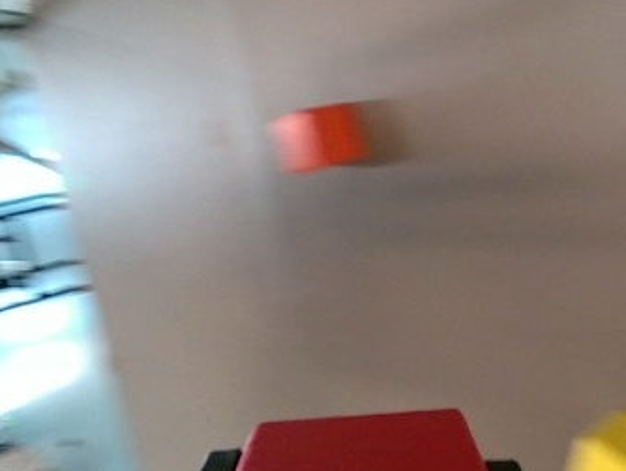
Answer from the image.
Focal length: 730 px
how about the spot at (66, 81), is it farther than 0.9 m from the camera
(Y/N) Y
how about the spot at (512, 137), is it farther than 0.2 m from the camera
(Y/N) Y
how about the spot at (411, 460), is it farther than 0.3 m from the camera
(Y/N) N
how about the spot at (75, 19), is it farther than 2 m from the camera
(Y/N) N
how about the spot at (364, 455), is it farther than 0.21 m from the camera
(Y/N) N
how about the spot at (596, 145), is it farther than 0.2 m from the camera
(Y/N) Y
